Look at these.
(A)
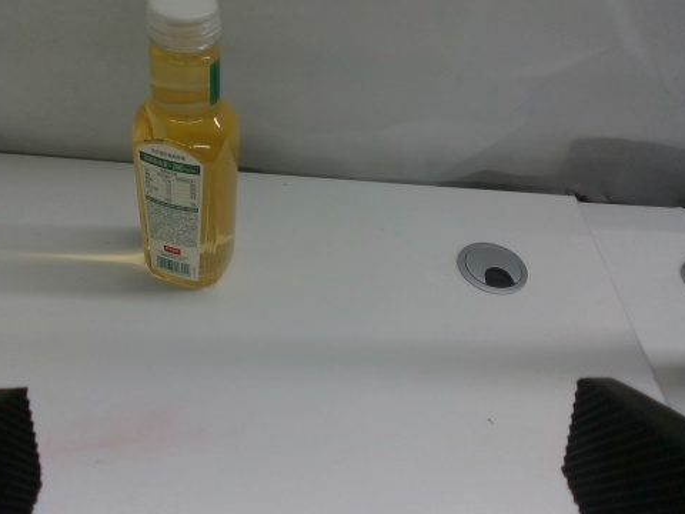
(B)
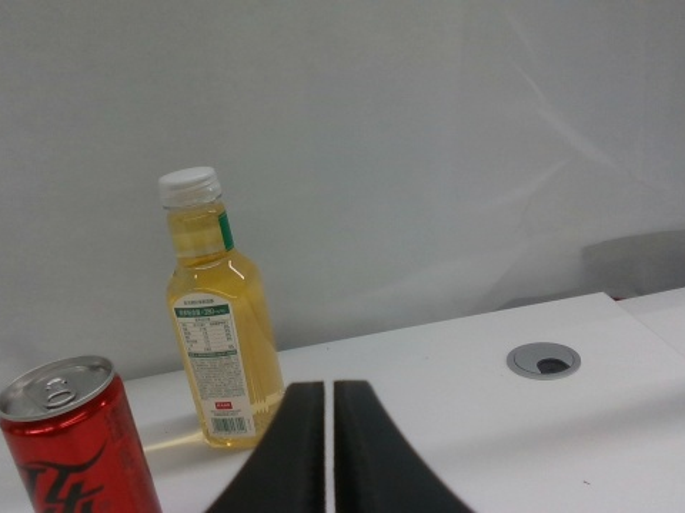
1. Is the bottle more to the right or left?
left
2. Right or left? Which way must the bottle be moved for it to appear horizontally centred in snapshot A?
right
